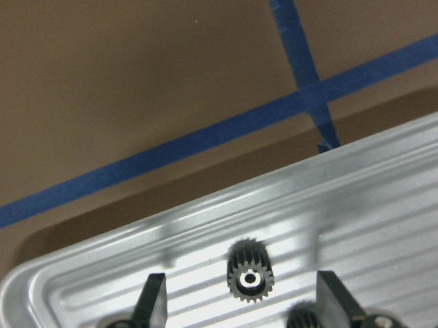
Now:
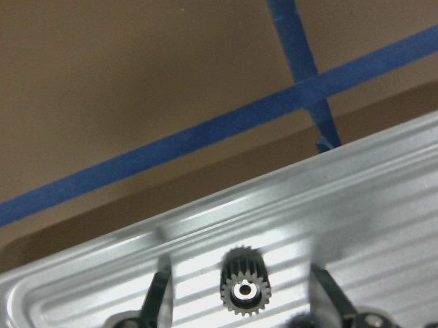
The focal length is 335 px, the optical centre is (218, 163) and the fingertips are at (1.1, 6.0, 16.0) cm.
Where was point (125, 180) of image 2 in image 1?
[139, 177]
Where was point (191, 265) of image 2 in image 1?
[200, 256]
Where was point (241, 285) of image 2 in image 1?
[246, 274]
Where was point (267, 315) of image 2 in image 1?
[270, 302]
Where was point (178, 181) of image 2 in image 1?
[187, 178]
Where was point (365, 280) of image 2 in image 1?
[360, 271]
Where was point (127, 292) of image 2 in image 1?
[141, 281]
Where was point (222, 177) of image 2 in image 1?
[229, 175]
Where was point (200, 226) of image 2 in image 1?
[208, 220]
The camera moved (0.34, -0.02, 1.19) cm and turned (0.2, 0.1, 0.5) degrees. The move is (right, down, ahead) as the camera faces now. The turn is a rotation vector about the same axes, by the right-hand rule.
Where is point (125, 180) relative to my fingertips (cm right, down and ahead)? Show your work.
Same point in image 1: (139, 177)
Lens distortion: small
With the camera's turn undone = (139, 177) rotated by (-0.2, -0.1, -0.5) degrees = (139, 179)
Disparity in x = 139 - 125 = 14 px
Pixels from centre = 139 - 218 = -79 px
Depth = (focal length · move right - pixels from centre · move ahead) / disparity = (335 · 0.34 - (-79) · 1.19) / 14 = (113.9 - (-94.01)) / 14 = 207.91 / 14 = 14.9 cm
Right of the camera = (x - centre x) · depth / focal length = (125 - 218) · 14.9 / 335 = -4.1 cm
Down from the camera = (y - centre y) · depth / focal length = (180 - 163) · 14.9 / 335 = 0.8 cm
From the fingertips = (right, down, depth) - fingertips = (-4.1, 0.8, 14.9) - (1.1, 6.0, 16.0) = (-5.2, -5.2, -1.1) cm
Between the fingers? no
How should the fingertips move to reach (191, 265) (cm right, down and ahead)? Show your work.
Same point in image 1: (200, 256)
Lens distortion: small
With the camera's turn undone = (200, 256) rotated by (-0.2, -0.1, -0.5) degrees = (200, 257)
Disparity in x = 200 - 191 = 9 px, too small to triangulate
Depth by eye ≈ 14.8 cm
Right of the camera = (x - centre x) · depth / focal length = (191 - 218) · 14.8 / 335 = -1.2 cm
Down from the camera = (y - centre y) · depth / focal length = (265 - 163) · 14.8 / 335 = 4.5 cm
From the fingertips = (right, down, depth) - fingertips = (-1.2, 4.5, 14.8) - (1.1, 6.0, 16.0) = (-2.3, -1.5, -1.2) cm
Between the fingers? maybe
